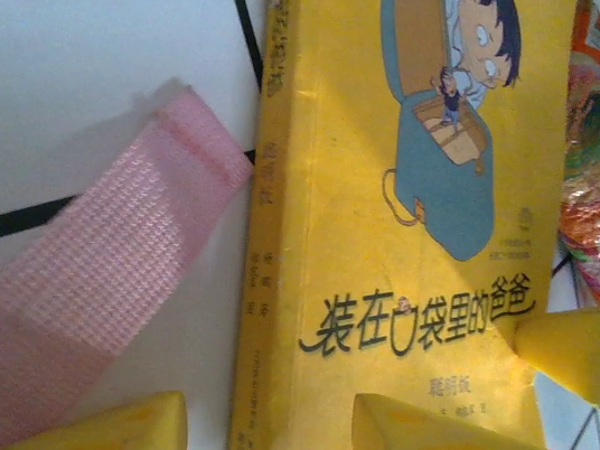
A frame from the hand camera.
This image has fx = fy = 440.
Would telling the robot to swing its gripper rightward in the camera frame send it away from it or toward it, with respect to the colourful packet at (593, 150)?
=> Toward it.
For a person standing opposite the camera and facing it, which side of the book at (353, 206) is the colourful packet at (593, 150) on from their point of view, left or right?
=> Left.
